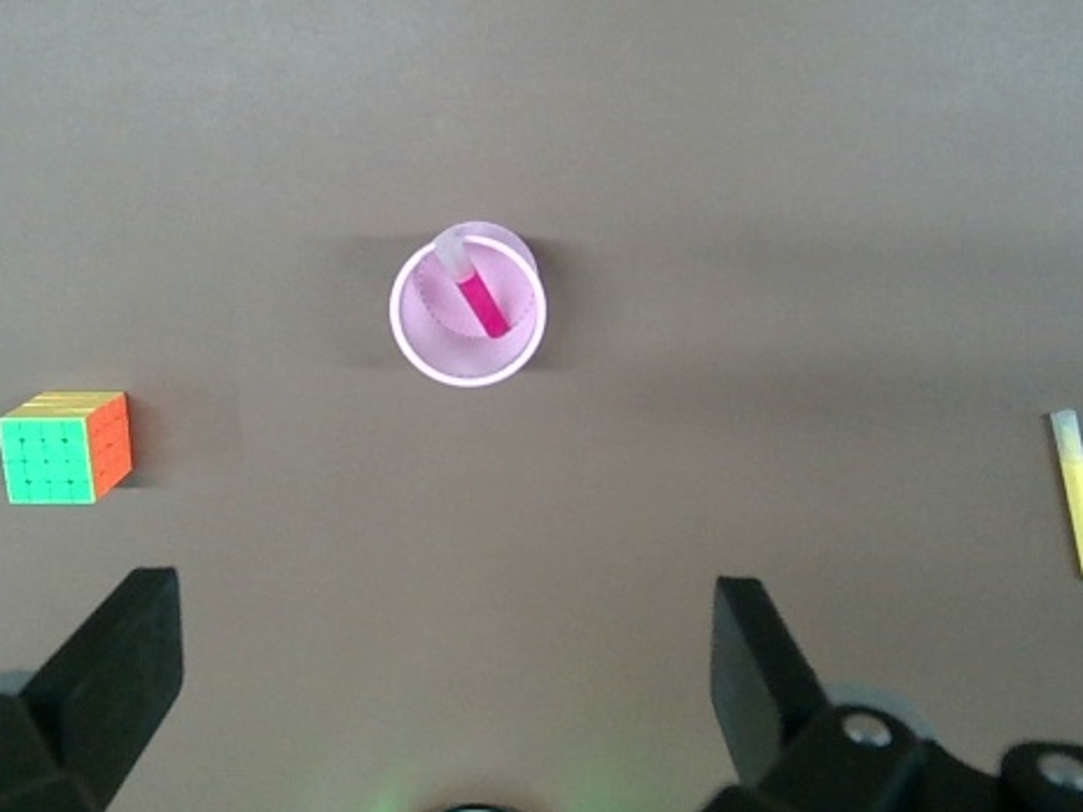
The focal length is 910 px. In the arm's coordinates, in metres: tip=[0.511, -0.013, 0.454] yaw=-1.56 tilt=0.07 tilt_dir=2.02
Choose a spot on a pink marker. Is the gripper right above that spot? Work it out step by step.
Pink marker: at (481, 299)
Where the gripper would land: (527, 314)
Offset right in the image: about -0.029 m
Offset up in the image: about 0.008 m
Image right, in the arm's axes = (cos(yaw), sin(yaw)) = (cos(-1.56), sin(-1.56)) = (0.011, -1.000)
Image up, in the arm's axes = (-sin(yaw), cos(yaw)) = (1.000, 0.011)
Move = offset right * image right + offset up * image up = -0.029 * (0.011, -1.000) + 0.008 * (1.000, 0.011) = (0.008, 0.029) m
Target = tip + move = (0.511, -0.013) + (0.008, 0.029) = (0.519, 0.016) m
Distance to move = sqrt(0.008^2 + 0.029^2) = 0.030 m
Lined up (within 0.02 m)? 0.030 >= 0.02, so no
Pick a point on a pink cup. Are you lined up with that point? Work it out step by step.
Pink cup: at (430, 355)
Where the gripper would land: (527, 314)
Offset right in the image: about -0.058 m
Offset up in the image: about -0.022 m
Image right, in the arm's axes = (cos(yaw), sin(yaw)) = (cos(-1.56), sin(-1.56)) = (0.011, -1.000)
Image up, in the arm's axes = (-sin(yaw), cos(yaw)) = (1.000, 0.011)
Move = offset right * image right + offset up * image up = -0.058 * (0.011, -1.000) + (-0.022) * (1.000, 0.011) = (-0.023, 0.058) m
Target = tip + move = (0.511, -0.013) + (-0.023, 0.058) = (0.488, 0.045) m
Distance to move = sqrt((-0.023)^2 + 0.058^2) = 0.062 m
Lined up (within 0.02 m)? 0.062 >= 0.02, so no
